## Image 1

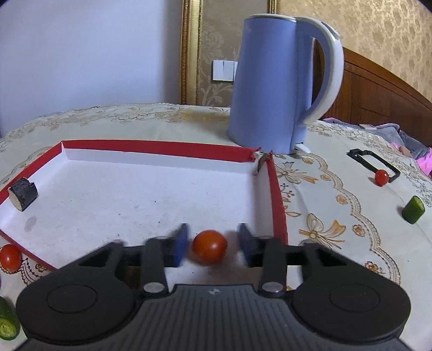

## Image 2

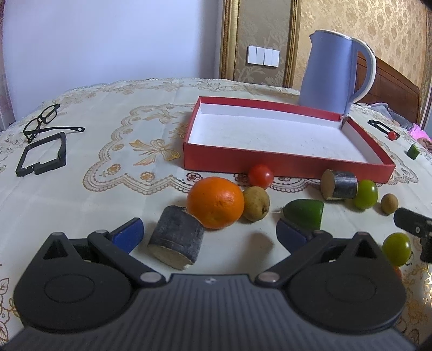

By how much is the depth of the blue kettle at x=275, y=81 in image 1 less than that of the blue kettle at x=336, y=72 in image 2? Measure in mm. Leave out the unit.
114

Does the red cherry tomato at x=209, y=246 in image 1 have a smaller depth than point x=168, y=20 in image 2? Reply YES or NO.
YES

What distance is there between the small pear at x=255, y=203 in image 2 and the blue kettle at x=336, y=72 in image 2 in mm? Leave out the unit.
437

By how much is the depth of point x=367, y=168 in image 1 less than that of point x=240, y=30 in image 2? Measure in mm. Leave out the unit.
454

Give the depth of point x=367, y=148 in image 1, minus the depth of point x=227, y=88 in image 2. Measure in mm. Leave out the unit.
-168

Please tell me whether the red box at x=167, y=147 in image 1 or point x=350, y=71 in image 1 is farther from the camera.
point x=350, y=71 in image 1

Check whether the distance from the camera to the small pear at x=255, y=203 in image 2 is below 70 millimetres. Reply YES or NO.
NO

